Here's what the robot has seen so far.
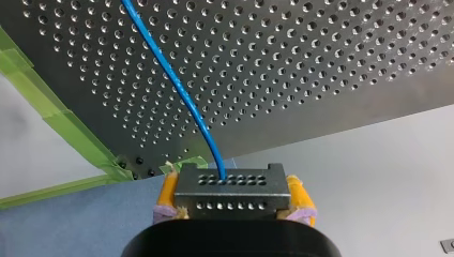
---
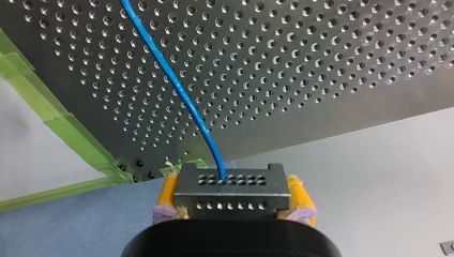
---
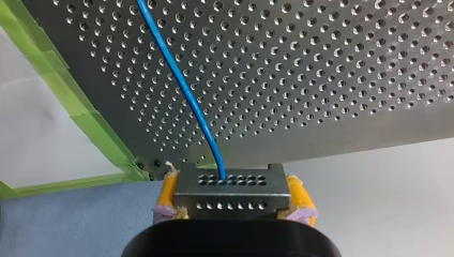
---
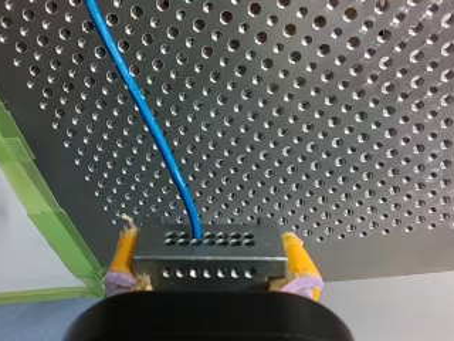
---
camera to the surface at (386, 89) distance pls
32.7 centimetres
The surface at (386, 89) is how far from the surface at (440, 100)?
4.0 centimetres
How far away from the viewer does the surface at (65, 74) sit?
33.8 centimetres
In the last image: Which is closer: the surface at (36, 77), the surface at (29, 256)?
the surface at (36, 77)
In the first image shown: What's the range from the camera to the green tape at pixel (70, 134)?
43.2 centimetres
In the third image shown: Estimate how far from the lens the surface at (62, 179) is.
55.2 centimetres
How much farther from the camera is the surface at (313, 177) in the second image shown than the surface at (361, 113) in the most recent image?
44.7 centimetres
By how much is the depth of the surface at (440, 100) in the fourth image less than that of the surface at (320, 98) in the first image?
5.3 centimetres
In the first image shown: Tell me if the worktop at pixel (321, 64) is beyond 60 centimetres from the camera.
nope
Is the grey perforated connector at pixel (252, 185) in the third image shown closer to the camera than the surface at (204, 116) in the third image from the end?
yep
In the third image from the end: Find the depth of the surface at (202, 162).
46.6 centimetres
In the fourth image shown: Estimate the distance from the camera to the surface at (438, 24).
29.3 centimetres
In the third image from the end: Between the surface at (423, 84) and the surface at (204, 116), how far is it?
25.2 centimetres
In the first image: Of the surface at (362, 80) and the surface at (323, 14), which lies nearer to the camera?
the surface at (323, 14)
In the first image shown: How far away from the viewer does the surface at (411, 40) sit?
32.5 centimetres
